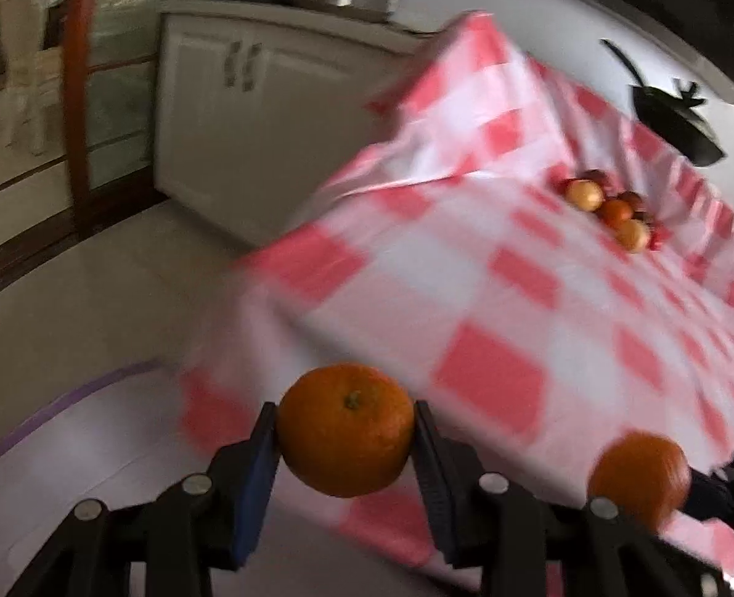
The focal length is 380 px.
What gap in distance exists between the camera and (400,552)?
15.7 centimetres

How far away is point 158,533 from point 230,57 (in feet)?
3.489

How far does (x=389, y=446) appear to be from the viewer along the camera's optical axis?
98mm

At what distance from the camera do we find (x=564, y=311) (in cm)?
24.0

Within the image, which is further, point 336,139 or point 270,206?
point 270,206

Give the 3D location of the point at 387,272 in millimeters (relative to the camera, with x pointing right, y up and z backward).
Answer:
(11, 14, -203)

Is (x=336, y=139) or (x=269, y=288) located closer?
(x=269, y=288)

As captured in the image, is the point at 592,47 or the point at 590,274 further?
the point at 592,47

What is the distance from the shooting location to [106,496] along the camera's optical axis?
243 millimetres

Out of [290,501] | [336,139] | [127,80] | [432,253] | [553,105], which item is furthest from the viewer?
[127,80]

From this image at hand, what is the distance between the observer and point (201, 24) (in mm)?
784

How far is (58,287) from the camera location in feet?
2.906

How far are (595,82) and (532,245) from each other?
3.389 feet

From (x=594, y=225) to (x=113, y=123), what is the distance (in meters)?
1.442

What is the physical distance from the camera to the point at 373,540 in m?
0.156

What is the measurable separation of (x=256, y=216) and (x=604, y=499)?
3.572ft

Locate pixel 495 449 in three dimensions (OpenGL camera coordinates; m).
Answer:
(0.055, -0.062, -0.144)

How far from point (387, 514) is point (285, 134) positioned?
0.893 meters

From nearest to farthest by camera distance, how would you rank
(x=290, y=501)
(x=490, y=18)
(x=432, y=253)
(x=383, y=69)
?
(x=290, y=501) → (x=432, y=253) → (x=490, y=18) → (x=383, y=69)

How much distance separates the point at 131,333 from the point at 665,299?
1127 millimetres

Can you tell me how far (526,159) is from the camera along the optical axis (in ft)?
1.419

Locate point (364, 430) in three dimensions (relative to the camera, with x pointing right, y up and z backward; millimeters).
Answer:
(0, -35, -97)

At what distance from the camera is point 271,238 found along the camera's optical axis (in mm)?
1060
